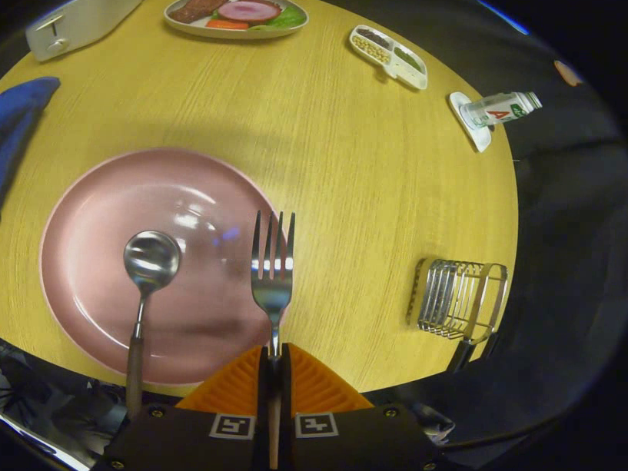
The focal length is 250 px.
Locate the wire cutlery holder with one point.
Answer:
[460,300]

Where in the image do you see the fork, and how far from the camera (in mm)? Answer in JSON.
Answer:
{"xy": [272, 267], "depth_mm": 146}

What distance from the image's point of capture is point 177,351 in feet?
0.545

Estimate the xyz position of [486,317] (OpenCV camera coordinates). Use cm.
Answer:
(38.0, 18.8, 42.0)

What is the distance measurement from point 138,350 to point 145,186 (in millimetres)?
149

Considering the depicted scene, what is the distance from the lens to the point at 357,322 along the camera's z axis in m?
0.260

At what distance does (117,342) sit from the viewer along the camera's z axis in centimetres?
14.4

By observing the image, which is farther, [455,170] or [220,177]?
[455,170]

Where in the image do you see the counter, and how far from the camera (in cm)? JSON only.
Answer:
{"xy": [350, 163], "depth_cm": 26.1}

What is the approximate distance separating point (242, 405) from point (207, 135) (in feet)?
0.747

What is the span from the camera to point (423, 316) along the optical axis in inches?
10.64

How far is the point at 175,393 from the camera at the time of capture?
0.560 feet

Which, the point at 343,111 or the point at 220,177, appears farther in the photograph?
the point at 343,111

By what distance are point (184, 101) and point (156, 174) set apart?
0.096 m

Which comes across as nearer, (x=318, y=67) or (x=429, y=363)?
(x=318, y=67)

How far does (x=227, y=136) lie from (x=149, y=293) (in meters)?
0.170

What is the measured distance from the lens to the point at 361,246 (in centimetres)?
26.3

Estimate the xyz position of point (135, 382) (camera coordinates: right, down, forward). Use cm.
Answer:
(-12.9, 12.6, 12.1)

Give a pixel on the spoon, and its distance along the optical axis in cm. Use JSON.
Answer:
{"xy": [147, 271], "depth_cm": 15.8}

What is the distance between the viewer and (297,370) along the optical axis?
0.346 feet

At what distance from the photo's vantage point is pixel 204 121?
0.194 metres
